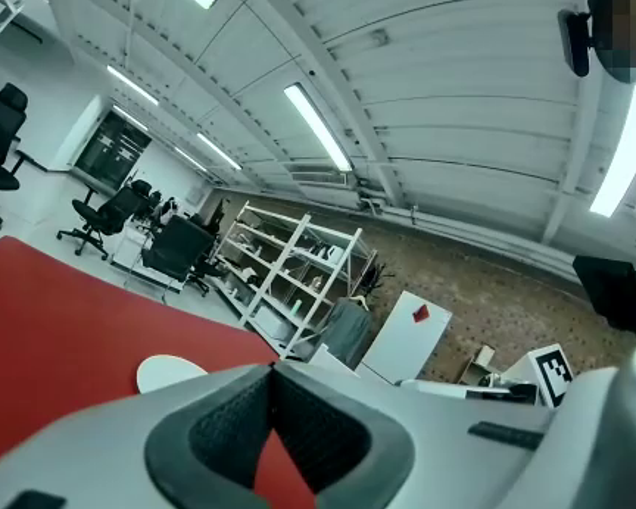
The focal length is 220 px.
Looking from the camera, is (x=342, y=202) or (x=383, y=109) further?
(x=342, y=202)

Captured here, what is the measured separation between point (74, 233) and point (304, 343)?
9.688 feet

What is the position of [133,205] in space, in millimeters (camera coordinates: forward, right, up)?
(2053, -2173, 615)

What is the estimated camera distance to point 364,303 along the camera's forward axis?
8.069 ft

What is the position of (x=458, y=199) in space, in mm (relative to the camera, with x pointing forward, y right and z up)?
(2548, 1707, 649)

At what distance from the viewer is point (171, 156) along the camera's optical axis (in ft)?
12.752

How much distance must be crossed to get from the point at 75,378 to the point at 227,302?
3508mm

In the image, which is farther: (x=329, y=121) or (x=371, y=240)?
(x=371, y=240)

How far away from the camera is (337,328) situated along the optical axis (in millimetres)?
2403

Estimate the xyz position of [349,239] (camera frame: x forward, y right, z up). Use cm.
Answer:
(273.5, 38.4, 18.6)

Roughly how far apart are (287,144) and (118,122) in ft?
12.096

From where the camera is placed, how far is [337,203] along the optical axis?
3768mm

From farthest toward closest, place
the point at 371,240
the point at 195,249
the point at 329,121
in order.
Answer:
1. the point at 371,240
2. the point at 329,121
3. the point at 195,249

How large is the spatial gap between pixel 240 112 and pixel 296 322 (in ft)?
10.059

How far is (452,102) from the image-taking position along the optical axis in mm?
1514

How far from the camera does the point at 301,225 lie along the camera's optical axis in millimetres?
3172

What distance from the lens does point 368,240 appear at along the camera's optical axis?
3325 millimetres

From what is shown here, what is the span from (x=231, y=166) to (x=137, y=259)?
339.4 cm

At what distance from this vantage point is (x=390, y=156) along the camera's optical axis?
99.45 inches

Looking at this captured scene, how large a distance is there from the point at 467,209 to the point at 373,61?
202.1 centimetres

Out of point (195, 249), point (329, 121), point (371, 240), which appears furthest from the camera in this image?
point (371, 240)

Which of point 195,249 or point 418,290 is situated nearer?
point 195,249

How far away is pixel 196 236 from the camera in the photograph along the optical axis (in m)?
1.808
